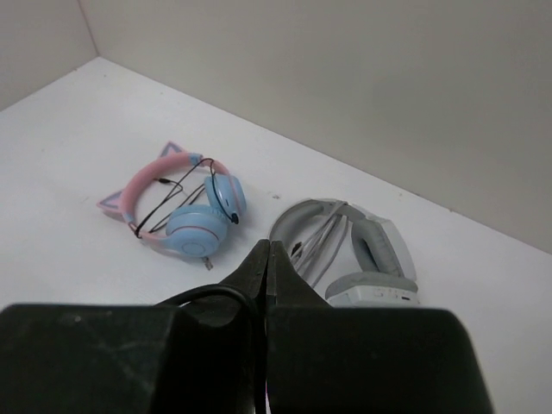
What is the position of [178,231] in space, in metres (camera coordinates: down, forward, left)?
(0.037, 0.464, 0.143)

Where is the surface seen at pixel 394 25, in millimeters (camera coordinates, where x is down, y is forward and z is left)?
(-235, 440, -146)

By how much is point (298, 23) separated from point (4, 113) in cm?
60.2

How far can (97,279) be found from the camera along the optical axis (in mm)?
481

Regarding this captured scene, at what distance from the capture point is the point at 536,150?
465 mm

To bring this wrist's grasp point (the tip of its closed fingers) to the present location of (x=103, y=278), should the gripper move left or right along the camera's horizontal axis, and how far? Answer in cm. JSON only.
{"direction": "left", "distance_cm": 25.3}

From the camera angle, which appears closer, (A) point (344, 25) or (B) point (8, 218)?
(A) point (344, 25)

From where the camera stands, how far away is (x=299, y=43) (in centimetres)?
52.7

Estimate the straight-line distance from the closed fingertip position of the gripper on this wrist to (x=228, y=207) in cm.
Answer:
35.3

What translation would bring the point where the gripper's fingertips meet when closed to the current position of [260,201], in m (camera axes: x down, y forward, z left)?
(-0.025, 0.441, 0.034)

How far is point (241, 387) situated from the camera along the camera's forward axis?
0.216 feet

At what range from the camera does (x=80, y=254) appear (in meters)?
0.50

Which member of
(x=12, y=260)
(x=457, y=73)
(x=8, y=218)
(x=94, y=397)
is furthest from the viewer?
(x=8, y=218)

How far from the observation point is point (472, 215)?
1.964 feet

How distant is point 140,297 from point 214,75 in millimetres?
434

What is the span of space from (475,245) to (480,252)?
1.4cm

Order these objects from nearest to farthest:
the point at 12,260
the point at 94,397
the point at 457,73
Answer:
the point at 94,397
the point at 457,73
the point at 12,260

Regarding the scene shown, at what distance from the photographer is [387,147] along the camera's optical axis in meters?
0.59

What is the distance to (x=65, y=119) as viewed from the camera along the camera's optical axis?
666 mm

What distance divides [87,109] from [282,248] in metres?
0.72

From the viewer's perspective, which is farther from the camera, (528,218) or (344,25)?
(528,218)

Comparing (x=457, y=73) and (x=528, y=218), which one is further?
(x=528, y=218)

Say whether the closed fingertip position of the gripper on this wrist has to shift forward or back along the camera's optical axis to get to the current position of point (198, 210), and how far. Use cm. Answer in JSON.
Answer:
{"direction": "forward", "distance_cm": 32.6}

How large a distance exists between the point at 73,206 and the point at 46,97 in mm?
313

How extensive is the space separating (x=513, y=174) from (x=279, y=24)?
425 millimetres

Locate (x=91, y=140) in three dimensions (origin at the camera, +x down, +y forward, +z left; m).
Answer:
(-0.123, 0.640, 0.366)

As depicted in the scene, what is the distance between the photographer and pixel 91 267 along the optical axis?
0.49 m
